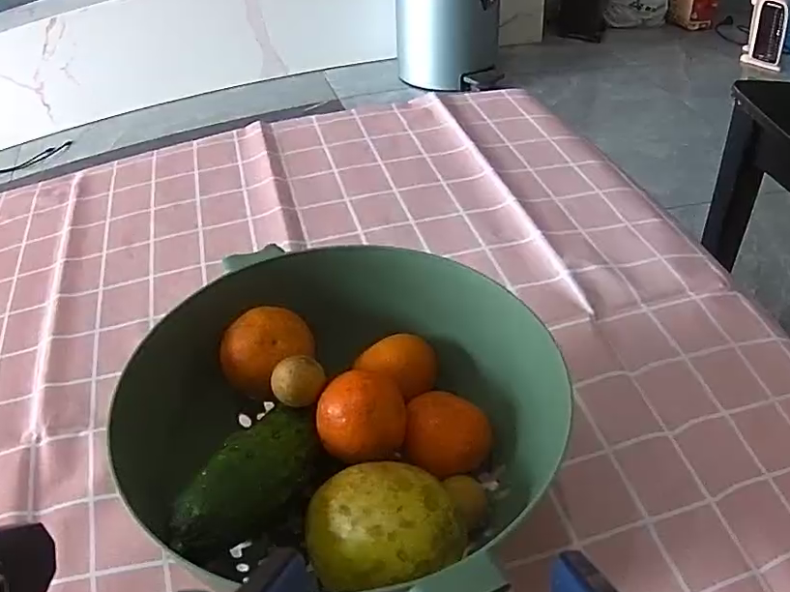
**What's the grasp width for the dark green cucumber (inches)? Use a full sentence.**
The dark green cucumber is roughly 1.5 in across.

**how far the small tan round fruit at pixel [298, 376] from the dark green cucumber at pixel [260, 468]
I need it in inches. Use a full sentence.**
Going straight from the small tan round fruit at pixel [298, 376] to the dark green cucumber at pixel [260, 468] covers 2.0 in.

